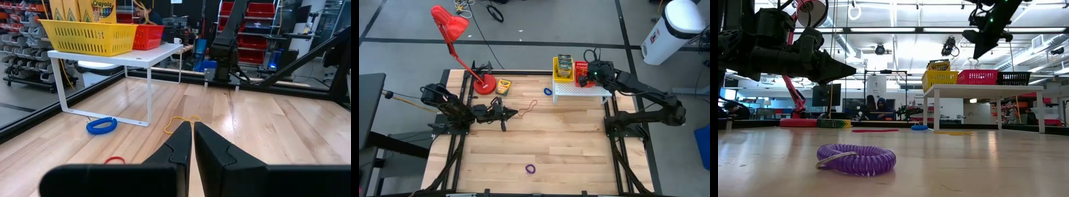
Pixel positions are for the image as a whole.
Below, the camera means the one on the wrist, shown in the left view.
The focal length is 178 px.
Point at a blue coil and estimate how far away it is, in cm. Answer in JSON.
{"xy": [101, 125], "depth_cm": 36.2}
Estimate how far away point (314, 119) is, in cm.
44.3
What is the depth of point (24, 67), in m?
2.463
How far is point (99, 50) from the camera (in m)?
0.323
